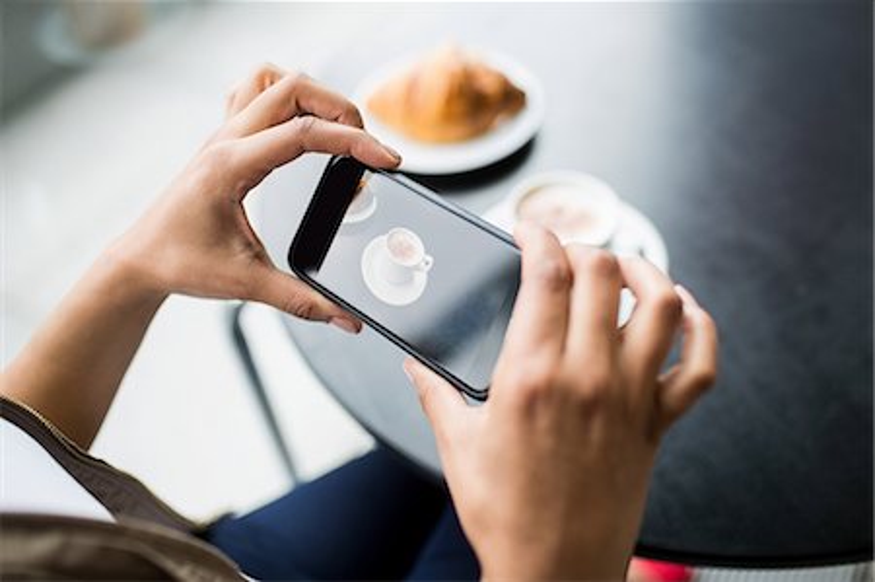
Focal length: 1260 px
Q1. what depth is the croissant at
Tell me briefly.
A1. Looks like 122.9 cm.

Q2. what depth is the coffee cup at <568, 207> at
Tell me briefly.
A2. Looks like 116.3 cm.

Q3. what depth is the white plate at <465, 148> at
Tell me briefly.
A3. Looks like 123.7 cm.

Q4. what depth is the point at <588, 405> at
Tell me briefly.
A4. Looks like 79.0 cm.

Q5. what depth is the point at <448, 291> at
Tell me briefly.
A5. Looks like 98.9 cm.

Q6. what depth is the point at <487, 479> at
Tell me briefly.
A6. Looks like 80.1 cm.

